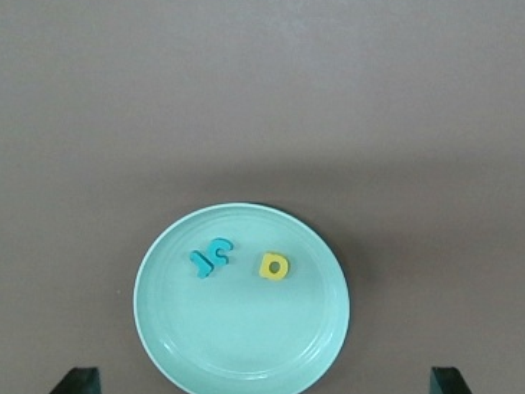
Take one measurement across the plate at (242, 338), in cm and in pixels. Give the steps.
Real span ≈ 19.7 cm
Edge pixels: (134, 304), (348, 304)
Span in the image = 348 − 134 = 214 px
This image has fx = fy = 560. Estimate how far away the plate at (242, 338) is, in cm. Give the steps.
Distance from the camera = focal length × real span ÷ span in the image = 560 × 19.7 ÷ 214 = 51.6 cm
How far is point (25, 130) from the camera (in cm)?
51.1
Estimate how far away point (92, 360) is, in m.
0.547
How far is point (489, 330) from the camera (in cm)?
53.3
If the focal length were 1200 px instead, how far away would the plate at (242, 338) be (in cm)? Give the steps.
Distance from the camera = focal length × real span ÷ span in the image = 1200 × 19.7 ÷ 214 = 110.5 cm
